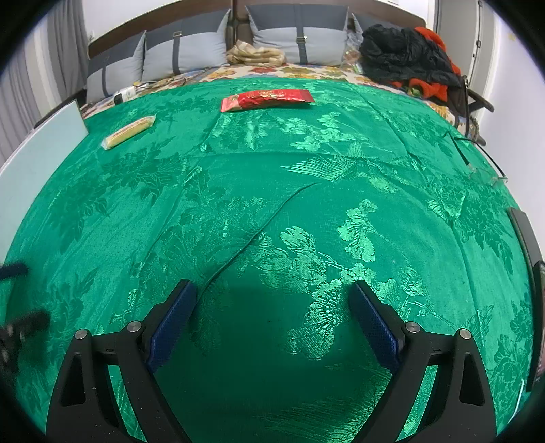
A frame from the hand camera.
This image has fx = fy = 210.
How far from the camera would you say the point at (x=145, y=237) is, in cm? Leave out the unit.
14.5
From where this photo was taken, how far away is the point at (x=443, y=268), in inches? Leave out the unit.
4.7
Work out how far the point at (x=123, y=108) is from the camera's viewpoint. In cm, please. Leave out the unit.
39.3
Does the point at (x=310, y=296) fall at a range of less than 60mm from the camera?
no
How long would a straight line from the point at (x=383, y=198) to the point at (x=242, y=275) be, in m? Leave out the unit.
0.133
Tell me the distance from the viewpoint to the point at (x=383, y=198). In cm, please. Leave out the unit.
16.4
